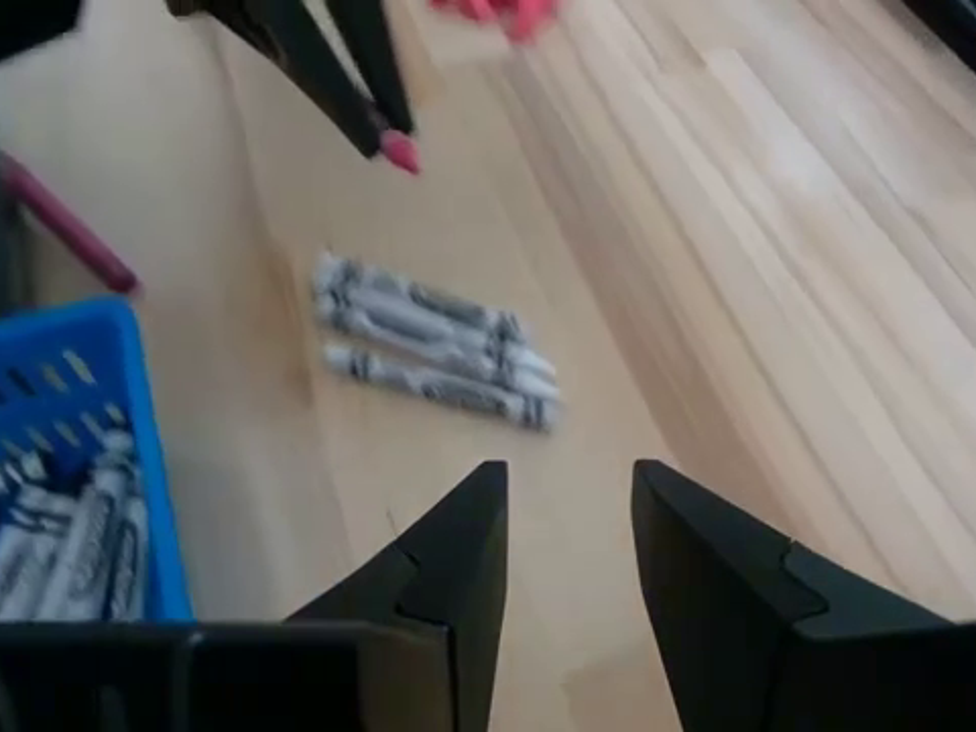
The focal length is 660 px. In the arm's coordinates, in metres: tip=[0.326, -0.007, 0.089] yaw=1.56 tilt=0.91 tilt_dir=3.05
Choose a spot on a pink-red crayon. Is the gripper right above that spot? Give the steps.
Pink-red crayon: at (33, 194)
Spot straight below the gripper: (518, 609)
Error right in the image: about -0.184 m
Error up in the image: about 0.142 m
Image right, in the arm's axes = (cos(yaw), sin(yaw)) = (cos(1.56), sin(1.56)) = (0.011, 1.000)
Image up, in the arm's axes = (-sin(yaw), cos(yaw)) = (-1.000, 0.011)
Move = error right * image right + error up * image up = -0.184 * (0.011, 1.000) + 0.142 * (-1.000, 0.011) = (-0.144, -0.182) m
New position = tip + move = (0.326, -0.007) + (-0.144, -0.182) = (0.182, -0.189) m
Distance to move = sqrt((-0.144)^2 + (-0.182)^2) = 0.232 m
Lined up (within 0.02 m)? 0.232 >= 0.02, so no
